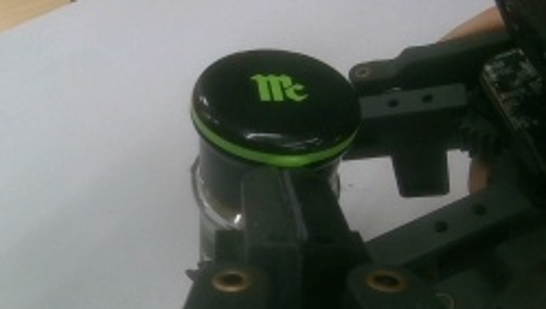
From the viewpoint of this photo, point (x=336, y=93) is 10 centimeters away.
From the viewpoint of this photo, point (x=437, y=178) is 17 centimeters away.
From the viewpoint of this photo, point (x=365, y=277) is 7 centimeters away.
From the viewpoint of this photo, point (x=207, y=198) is 11 centimeters away.
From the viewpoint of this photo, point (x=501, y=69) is 14 centimeters away.
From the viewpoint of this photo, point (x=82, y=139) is 25 centimeters away.
